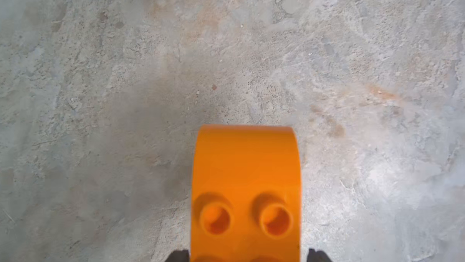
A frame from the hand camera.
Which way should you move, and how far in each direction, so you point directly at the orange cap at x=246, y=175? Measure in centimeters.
0.1 centimetres to the left; 4.1 centimetres up.

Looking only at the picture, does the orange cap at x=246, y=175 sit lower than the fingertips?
No.

